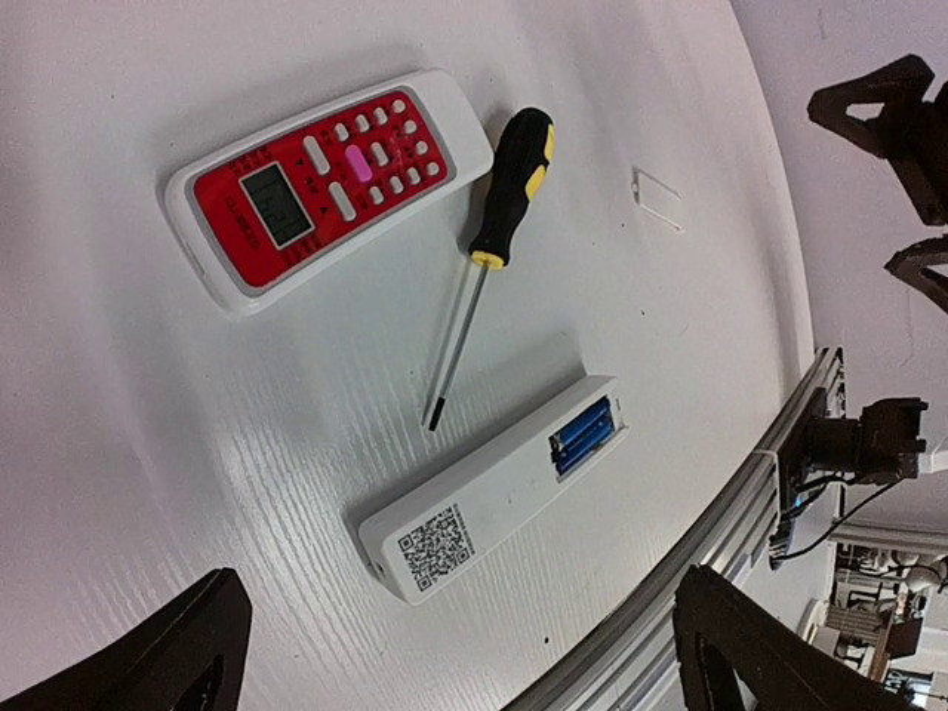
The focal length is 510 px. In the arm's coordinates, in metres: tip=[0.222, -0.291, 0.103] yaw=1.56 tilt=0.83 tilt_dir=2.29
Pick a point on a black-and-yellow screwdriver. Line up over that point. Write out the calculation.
Black-and-yellow screwdriver: pixel (525, 148)
Spot straight below the gripper: (288, 509)
Error right in the image ≈ 0.092 m
Error up in the image ≈ 0.151 m
Image right, in the arm's axes = (cos(yaw), sin(yaw)) = (cos(1.56), sin(1.56)) = (0.011, 1.000)
Image up, in the arm's axes = (-sin(yaw), cos(yaw)) = (-1.000, 0.011)
Move = error right × image right + error up × image up = 0.092 × (0.011, 1.000) + 0.151 × (-1.000, 0.011) = (-0.150, 0.094) m
Goal = tip + move = (0.222, -0.291) + (-0.150, 0.094) = (0.072, -0.197) m
Distance to move = √((-0.150)² + 0.094²) = 0.177 m
Lined up to begin with (within 0.02 m)? 0.177 ≥ 0.02, so no
